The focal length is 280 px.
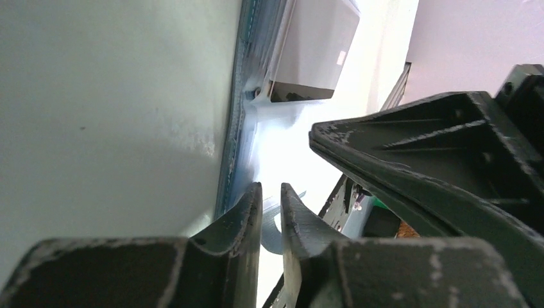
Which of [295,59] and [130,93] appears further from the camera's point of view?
[295,59]

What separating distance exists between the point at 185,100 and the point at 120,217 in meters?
0.04

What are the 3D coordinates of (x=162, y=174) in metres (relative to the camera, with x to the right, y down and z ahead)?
(-0.040, 0.007, 0.098)

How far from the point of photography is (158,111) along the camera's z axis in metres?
0.09

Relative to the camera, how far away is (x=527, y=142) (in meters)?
0.11

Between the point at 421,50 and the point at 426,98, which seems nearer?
the point at 426,98

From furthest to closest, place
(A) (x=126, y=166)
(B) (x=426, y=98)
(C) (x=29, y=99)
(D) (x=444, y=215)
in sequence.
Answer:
(B) (x=426, y=98) → (D) (x=444, y=215) → (A) (x=126, y=166) → (C) (x=29, y=99)

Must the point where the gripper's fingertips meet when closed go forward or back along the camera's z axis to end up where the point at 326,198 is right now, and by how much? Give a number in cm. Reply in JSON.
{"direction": "forward", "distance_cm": 16.6}

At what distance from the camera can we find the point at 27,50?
0.188 feet

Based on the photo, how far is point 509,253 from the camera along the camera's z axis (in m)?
0.09

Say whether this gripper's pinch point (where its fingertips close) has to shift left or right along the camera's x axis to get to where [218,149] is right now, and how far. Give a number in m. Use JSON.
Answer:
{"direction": "left", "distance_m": 0.023}

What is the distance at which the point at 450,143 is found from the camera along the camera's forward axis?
12.9cm

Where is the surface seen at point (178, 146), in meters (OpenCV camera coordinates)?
(-0.035, -0.003, 0.101)

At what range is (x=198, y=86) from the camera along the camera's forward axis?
10.1 cm

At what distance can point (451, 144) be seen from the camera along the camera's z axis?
129 millimetres

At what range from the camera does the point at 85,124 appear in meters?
0.07

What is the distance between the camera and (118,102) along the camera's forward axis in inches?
3.04

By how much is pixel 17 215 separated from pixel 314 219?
0.08 meters

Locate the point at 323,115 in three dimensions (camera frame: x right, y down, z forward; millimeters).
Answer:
(41, -32, 227)

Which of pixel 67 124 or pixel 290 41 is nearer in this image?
pixel 67 124

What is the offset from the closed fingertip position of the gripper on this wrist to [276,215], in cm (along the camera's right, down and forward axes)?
(0.3, 2.3, 3.6)

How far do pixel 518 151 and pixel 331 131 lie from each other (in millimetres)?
77

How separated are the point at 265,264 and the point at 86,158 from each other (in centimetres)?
16.6

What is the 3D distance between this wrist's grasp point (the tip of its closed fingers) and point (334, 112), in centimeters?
12.9

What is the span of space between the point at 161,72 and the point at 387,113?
0.367 feet

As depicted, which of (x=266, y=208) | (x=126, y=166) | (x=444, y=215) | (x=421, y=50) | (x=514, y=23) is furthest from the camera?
(x=421, y=50)
